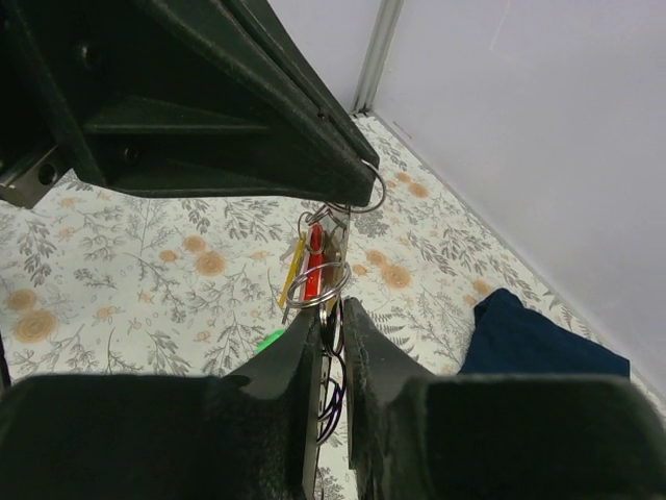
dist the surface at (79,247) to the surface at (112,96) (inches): 19.3
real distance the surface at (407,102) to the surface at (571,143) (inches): 13.5
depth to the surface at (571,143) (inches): 23.3
